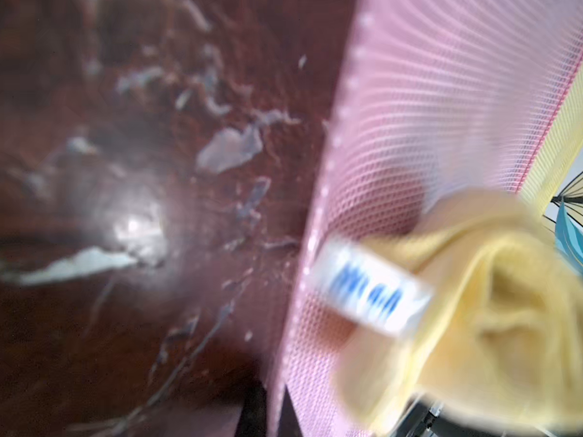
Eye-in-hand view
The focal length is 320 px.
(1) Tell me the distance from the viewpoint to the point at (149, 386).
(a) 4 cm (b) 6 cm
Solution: b
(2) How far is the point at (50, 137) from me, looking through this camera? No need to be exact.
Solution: 3 cm
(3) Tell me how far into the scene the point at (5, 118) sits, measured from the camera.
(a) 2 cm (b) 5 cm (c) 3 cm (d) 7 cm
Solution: c
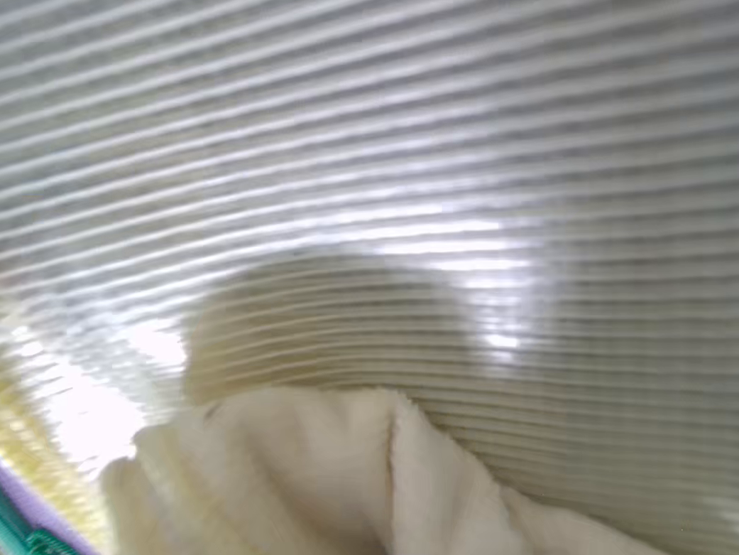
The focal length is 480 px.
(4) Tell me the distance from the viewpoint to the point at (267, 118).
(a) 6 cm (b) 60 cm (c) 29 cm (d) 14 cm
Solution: a
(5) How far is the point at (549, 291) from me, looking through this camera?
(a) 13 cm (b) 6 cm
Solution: b
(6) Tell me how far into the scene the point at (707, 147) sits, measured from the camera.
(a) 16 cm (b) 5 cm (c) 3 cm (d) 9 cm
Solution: b
